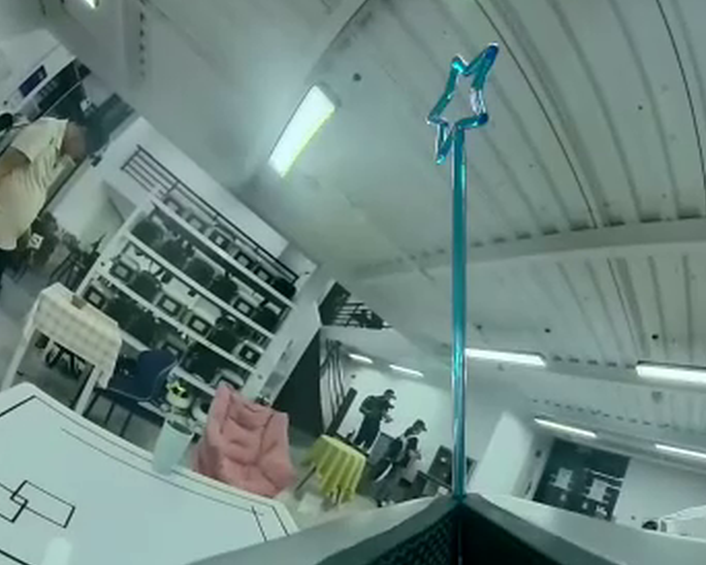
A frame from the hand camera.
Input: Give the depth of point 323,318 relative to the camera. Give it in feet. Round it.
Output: 20
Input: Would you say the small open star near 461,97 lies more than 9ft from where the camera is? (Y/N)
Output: N
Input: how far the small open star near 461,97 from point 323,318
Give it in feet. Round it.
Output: 16
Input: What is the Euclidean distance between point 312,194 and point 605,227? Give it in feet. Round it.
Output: 10
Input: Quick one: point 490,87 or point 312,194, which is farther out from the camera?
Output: point 312,194
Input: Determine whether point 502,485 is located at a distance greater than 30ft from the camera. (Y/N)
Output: N
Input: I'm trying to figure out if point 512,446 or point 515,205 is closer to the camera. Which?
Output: point 515,205
